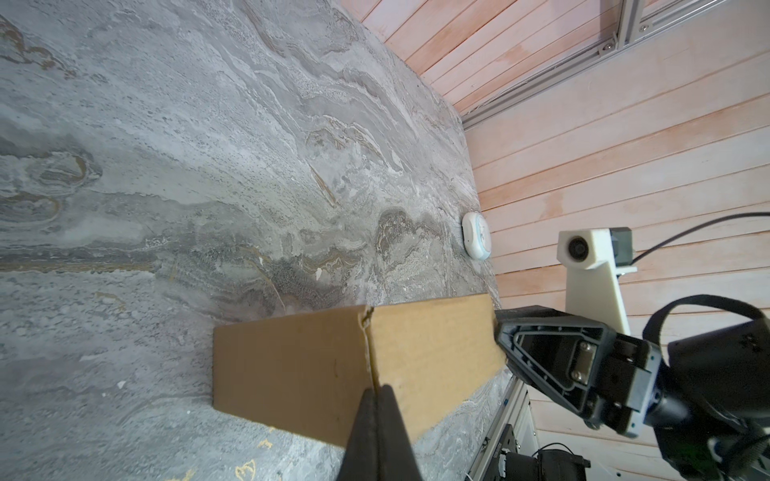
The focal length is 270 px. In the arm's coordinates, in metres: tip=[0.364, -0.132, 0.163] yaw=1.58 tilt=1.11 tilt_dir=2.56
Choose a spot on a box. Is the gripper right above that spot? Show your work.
Box: at (295, 366)
Spot straight below the gripper: (317, 397)
Gap right in the picture: about 0.000 m
Gap up in the picture: about 0.011 m
Picture right, in the arm's axes = (cos(yaw), sin(yaw)) = (cos(1.58), sin(1.58)) = (-0.009, 1.000)
Picture up, in the arm's axes = (-sin(yaw), cos(yaw)) = (-1.000, -0.009)
Move = gap right * picture right + gap up * picture up = 0.000 * (-0.009, 1.000) + 0.011 * (-1.000, -0.009) = (-0.011, 0.000) m
New position = tip + move = (0.364, -0.132) + (-0.011, 0.000) = (0.353, -0.132) m
Length of the move = sqrt((-0.011)^2 + 0.000^2) = 0.011 m
Lined up (within 0.02 m)? 0.011 < 0.02, so yes
